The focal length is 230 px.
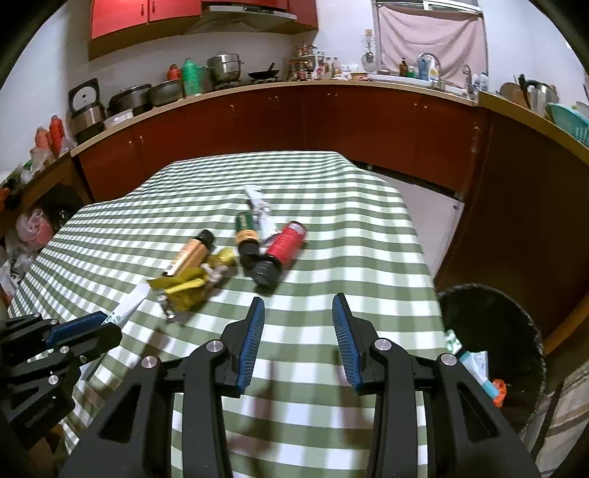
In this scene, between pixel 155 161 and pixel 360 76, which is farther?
pixel 360 76

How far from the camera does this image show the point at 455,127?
3.520ft

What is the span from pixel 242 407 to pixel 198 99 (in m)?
1.520

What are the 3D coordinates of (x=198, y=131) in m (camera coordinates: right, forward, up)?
(-0.618, 1.180, 0.729)

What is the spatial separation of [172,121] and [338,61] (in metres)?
1.678

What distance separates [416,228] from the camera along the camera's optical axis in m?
1.162

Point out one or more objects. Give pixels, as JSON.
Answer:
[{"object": "bin", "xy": [529, 331]}]

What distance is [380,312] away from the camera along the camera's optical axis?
15.9 centimetres

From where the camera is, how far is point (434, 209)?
1.294m

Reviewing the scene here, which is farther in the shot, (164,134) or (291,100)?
(291,100)

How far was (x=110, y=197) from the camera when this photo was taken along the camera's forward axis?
3.007ft

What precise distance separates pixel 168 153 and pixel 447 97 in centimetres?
179.1

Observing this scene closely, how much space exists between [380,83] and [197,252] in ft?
5.592

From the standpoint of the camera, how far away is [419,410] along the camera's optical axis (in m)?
0.099

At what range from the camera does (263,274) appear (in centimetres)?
17.9

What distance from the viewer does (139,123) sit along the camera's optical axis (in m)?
0.878

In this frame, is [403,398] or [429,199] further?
[429,199]

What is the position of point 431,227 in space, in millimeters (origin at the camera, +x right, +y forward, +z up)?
(786, 1163, 120)
